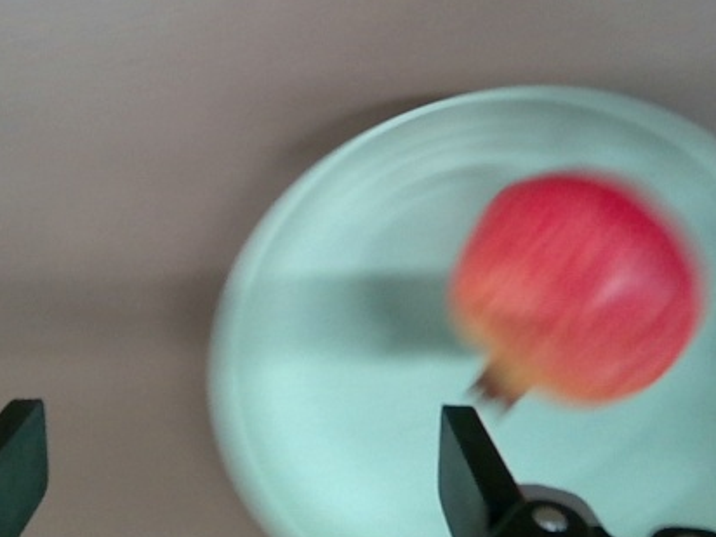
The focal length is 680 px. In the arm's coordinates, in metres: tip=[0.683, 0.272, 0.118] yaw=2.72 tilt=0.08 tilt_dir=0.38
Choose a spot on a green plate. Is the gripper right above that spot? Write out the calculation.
Green plate: at (324, 447)
Spot straight below the gripper: (278, 276)
Error right in the image ~ 0.018 m
Error up in the image ~ -0.079 m
Image right, in the arm's axes = (cos(yaw), sin(yaw)) = (cos(2.72), sin(2.72)) = (-0.912, 0.409)
Image up, in the arm's axes = (-sin(yaw), cos(yaw)) = (-0.409, -0.912)
Move = error right * image right + error up * image up = 0.018 * (-0.912, 0.409) + (-0.079) * (-0.409, -0.912) = (0.016, 0.079) m
New position = tip + move = (0.683, 0.272) + (0.016, 0.079) = (0.699, 0.351) m
Length of the move = sqrt(0.016**2 + 0.079**2) = 0.081 m
Lined up (within 0.02 m)? 0.081 >= 0.02, so no
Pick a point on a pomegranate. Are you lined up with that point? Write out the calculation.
Pomegranate: at (579, 285)
Spot straight below the gripper: (278, 276)
Error right in the image ~ 0.097 m
Error up in the image ~ 0.016 m
Image right, in the arm's axes = (cos(yaw), sin(yaw)) = (cos(2.72), sin(2.72)) = (-0.912, 0.409)
Image up, in the arm's axes = (-sin(yaw), cos(yaw)) = (-0.409, -0.912)
Move = error right * image right + error up * image up = 0.097 * (-0.912, 0.409) + 0.016 * (-0.409, -0.912) = (-0.095, 0.025) m
New position = tip + move = (0.683, 0.272) + (-0.095, 0.025) = (0.588, 0.297) m
Length of the move = sqrt((-0.095)**2 + 0.025**2) = 0.098 m
Lined up (within 0.02 m)? 0.098 >= 0.02, so no
